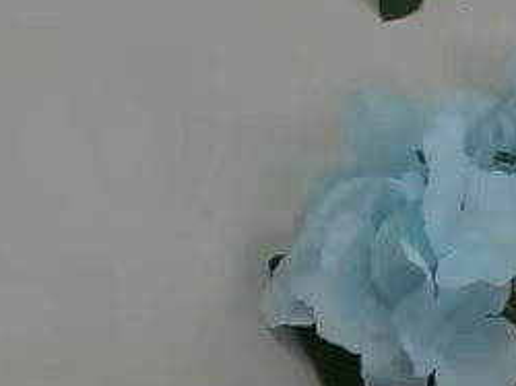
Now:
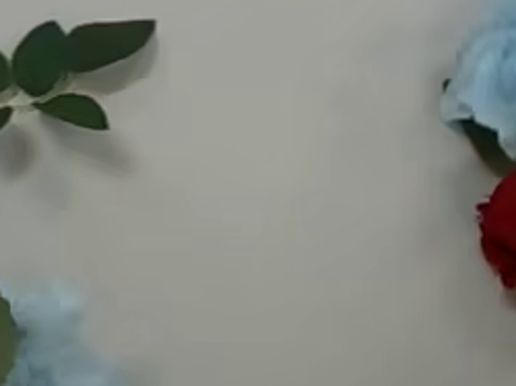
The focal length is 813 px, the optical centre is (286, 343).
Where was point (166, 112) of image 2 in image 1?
out of view
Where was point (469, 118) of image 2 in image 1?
[310, 327]
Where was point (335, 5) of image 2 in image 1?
[95, 120]
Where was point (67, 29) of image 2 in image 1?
out of view
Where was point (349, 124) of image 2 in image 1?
[86, 324]
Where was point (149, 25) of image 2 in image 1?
out of view
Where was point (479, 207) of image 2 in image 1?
out of view
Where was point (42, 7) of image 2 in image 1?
out of view
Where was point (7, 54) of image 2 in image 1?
out of view
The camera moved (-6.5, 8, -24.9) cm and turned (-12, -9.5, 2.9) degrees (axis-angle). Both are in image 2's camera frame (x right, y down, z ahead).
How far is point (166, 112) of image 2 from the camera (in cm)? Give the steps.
Same point in image 1: out of view, so can't triangulate
Estimated depth ≈ 49.5 cm
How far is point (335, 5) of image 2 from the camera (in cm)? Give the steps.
Same point in image 1: (95, 120)
Lens distortion: small
With the camera's turn undone = (95, 120) rotated by (12, 9.5, -2.9) degrees = (208, -61)
Disparity in x = 208 − 335 = -127 px
Pixels from centre = 208 − 286 = -78 px
Depth = (focal length × move right − pixels from centre × move ahead) ÷ disparity = (813 × (-6.5) − (-78) × (-24.9)) ÷ (-127) = (-5284.5 − 1942.2) ÷ (-127) = -7226.7 ÷ (-127) = 56.9 cm
